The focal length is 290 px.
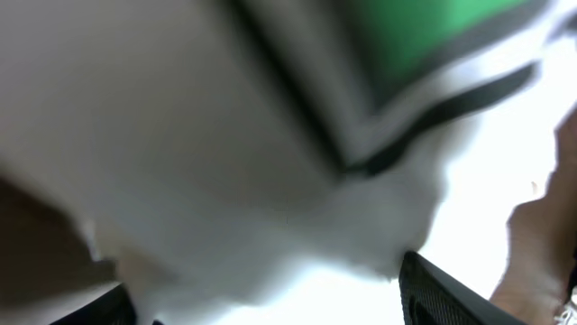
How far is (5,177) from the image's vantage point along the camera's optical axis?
67 mm

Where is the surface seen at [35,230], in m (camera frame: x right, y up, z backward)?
(-0.064, -0.017, -0.073)

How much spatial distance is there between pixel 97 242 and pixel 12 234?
0.02 meters

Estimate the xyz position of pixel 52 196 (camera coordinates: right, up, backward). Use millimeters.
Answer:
(-60, -8, -72)

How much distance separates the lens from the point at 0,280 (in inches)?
2.86

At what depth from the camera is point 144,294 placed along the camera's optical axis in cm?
7.0

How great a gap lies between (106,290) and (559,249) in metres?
0.52

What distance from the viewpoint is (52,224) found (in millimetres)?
74

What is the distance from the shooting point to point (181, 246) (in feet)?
0.29

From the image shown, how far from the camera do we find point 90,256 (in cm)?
8.1

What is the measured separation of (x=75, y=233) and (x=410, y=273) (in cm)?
9.5

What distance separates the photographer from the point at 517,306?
370 mm

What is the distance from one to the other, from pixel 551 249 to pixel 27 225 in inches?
19.62

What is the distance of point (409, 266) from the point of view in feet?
0.29

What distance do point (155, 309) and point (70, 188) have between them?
0.125 feet

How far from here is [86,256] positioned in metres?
0.08

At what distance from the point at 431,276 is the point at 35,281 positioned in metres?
0.10

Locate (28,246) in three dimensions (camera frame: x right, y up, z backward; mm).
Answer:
(-66, -21, -73)
